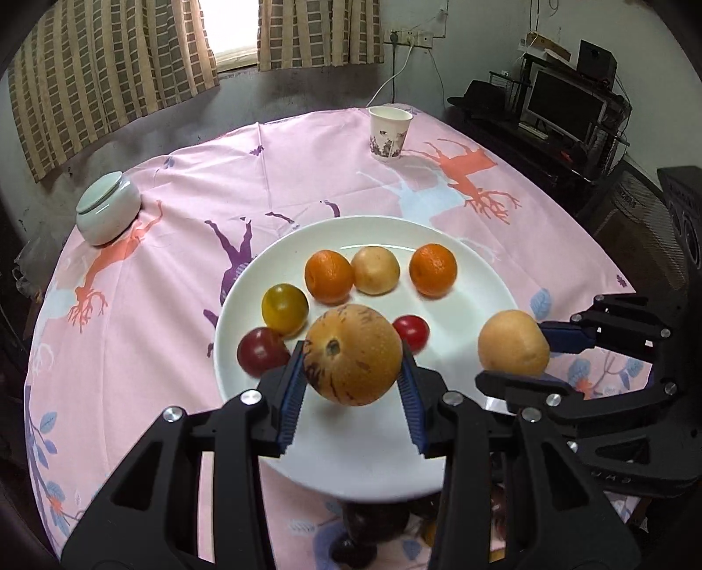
the round tan speckled fruit @ 353,354, width
I need it in cm.
Roughly 4.0 cm
How much distance lies between the round tan speckled fruit @ 353,354 and the white plate @ 478,285, point to point, in cm?
Roughly 19.1 cm
Which of the two, the round tan speckled fruit @ 353,354 or the white plate @ 478,285, is further from the camera?
The white plate
